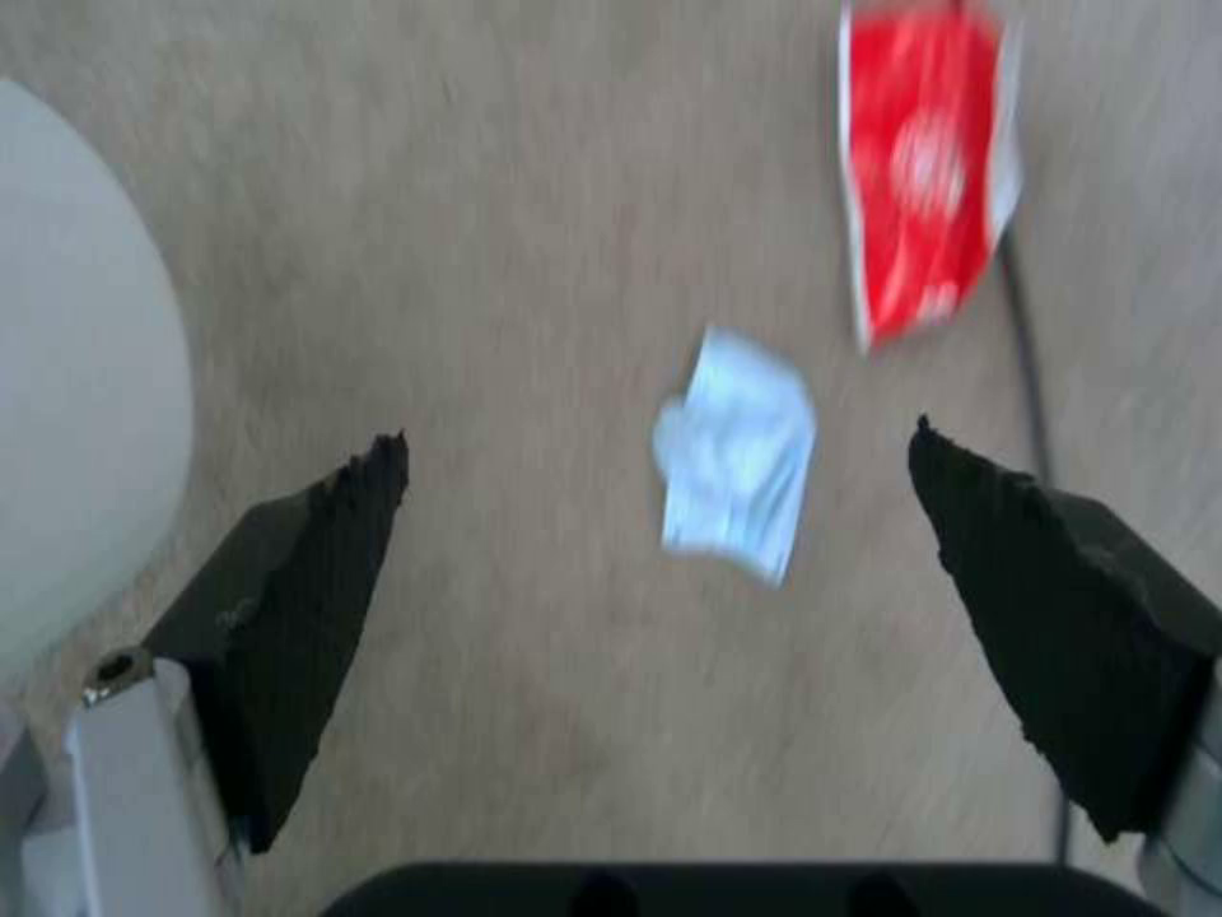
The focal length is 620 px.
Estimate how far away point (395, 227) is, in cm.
48.3
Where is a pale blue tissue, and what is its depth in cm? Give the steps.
Location: (736, 471)
Edge pixels: (652, 437), (808, 470)
Apparent span = √((808 − 652)² + (470 − 437)²) = 159 px
True span ≈ 11.5 cm
Depth = focal length × true span ÷ apparent span = 620 × 11.5 ÷ 159 = 44.8 cm
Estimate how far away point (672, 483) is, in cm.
44.5
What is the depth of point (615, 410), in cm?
46.3
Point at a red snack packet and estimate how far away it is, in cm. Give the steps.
Location: (928, 166)
Edge pixels: (841, 175), (1021, 174)
Apparent span = √((1021 − 841)² + (175 − 174)²) = 180 px
True span ≈ 13.7 cm
Depth = focal length × true span ÷ apparent span = 620 × 13.7 ÷ 180 = 47.2 cm
